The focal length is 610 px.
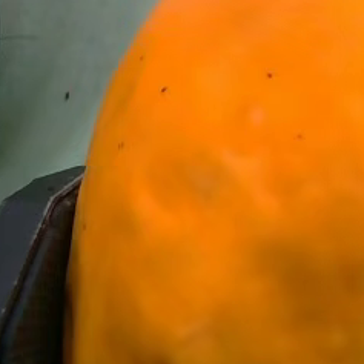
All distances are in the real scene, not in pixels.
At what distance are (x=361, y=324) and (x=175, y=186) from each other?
22mm

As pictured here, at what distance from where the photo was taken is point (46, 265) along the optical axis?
6.8cm

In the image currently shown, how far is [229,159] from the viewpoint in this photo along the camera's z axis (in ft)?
0.197

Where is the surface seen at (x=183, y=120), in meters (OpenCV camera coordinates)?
(0.000, -0.006, 0.062)

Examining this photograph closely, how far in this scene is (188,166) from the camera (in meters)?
0.061

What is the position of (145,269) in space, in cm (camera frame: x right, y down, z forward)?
(-0.4, 0.9, 6.2)

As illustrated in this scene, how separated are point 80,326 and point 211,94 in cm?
2.9

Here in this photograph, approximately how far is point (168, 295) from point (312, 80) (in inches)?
1.00

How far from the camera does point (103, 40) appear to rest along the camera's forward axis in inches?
5.37

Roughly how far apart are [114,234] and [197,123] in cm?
1.5

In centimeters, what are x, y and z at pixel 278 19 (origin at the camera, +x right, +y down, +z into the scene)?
(1.0, -1.7, 6.2)

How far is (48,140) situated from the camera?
0.133m

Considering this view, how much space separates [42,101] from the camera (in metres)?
0.136

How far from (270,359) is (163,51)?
0.034m

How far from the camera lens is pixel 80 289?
0.225ft

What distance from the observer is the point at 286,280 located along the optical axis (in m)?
0.058

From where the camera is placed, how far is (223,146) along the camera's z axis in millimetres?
60
